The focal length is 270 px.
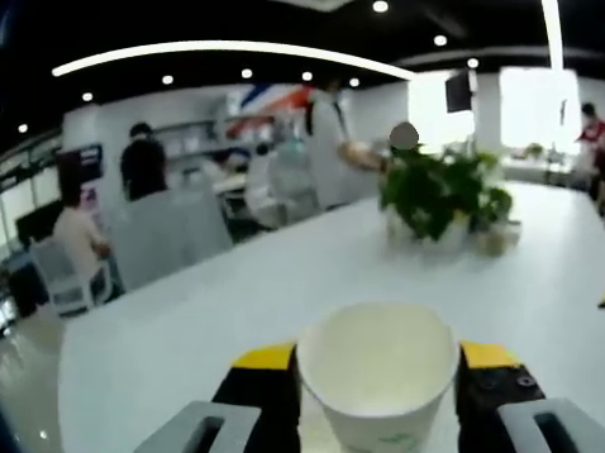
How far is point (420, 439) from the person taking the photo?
3.28 inches

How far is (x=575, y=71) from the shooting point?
2231mm

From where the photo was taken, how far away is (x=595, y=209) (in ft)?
2.355

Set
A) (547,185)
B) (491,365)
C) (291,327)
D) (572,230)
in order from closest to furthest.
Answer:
(491,365)
(291,327)
(572,230)
(547,185)

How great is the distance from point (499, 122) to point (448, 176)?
5.071 metres

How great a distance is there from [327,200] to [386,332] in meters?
1.418

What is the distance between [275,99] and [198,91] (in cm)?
170.7

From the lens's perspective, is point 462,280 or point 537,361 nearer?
point 537,361

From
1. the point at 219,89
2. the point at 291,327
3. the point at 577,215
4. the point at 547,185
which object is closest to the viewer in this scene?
the point at 291,327

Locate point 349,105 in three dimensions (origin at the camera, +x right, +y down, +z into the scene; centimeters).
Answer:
(106.1, -302.4, 620.0)

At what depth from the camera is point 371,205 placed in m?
1.245

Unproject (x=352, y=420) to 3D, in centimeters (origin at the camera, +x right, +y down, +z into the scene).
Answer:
(1.3, 6.7, 7.5)

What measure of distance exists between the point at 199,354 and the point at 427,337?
485 millimetres

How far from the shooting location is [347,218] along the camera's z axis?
3.631 feet

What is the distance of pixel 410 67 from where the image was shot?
4.781 meters

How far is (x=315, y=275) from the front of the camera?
2.265 ft

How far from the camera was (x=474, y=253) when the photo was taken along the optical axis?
63.1 centimetres

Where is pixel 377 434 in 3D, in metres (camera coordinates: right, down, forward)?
(0.023, 0.078, 0.076)

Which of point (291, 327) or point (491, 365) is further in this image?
point (291, 327)

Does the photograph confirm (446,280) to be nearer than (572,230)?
Yes

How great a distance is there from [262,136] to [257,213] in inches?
125.62

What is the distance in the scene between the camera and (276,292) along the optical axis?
0.636 m

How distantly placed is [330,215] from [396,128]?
1.127 m
